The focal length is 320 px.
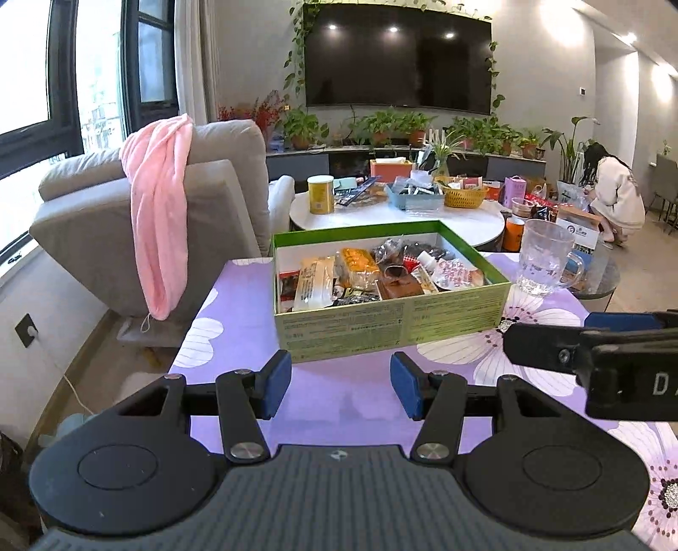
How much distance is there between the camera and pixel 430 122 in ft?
7.58

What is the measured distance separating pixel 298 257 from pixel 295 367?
207 millimetres

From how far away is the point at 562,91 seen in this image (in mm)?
2093

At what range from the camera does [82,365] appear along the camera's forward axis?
0.91 m

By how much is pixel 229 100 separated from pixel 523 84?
8.435ft

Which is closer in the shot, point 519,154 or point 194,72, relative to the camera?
point 194,72

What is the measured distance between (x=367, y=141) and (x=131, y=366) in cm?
222.3

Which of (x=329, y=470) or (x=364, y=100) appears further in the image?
(x=364, y=100)

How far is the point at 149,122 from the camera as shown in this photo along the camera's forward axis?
1546mm

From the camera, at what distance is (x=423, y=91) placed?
2.17 meters

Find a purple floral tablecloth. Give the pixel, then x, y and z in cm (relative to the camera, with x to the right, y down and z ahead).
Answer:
[340, 395], at (0.1, 10.9, 29.9)

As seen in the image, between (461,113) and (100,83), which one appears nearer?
(100,83)

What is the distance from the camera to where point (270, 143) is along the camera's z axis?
2315 mm

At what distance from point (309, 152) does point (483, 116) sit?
1.54 m

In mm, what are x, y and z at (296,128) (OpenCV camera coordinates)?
(-320, -1183, 2198)

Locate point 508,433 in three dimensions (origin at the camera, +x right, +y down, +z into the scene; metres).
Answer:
(0.040, 0.035, 0.061)

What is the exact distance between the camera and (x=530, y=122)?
226.8cm

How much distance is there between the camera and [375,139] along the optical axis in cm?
229.6

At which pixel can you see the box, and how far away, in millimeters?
(390,324), 331 millimeters
